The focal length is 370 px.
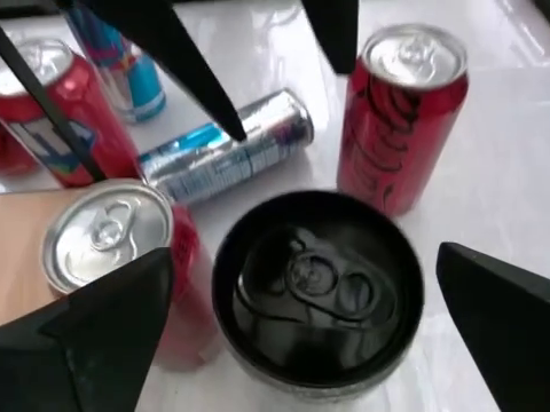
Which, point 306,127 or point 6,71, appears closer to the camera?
point 6,71

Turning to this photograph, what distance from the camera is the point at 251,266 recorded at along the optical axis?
13.9 cm

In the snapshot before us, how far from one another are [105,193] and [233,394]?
0.474 ft

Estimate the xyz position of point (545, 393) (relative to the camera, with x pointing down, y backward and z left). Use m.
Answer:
(0.036, -0.073, -0.052)

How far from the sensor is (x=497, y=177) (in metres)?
0.30

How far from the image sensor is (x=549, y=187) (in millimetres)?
294

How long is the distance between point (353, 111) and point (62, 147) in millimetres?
182

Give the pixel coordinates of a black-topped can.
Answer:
(311,285)

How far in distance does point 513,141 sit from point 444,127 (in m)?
0.16

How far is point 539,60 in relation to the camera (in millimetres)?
381

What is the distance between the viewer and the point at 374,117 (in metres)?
0.21

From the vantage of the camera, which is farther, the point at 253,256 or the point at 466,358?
the point at 466,358

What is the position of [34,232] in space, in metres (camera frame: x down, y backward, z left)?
(0.018, -0.241, 0.158)

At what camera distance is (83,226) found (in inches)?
5.95

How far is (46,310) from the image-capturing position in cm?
6.6

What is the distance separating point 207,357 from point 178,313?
0.246 ft

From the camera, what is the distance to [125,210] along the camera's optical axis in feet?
0.51
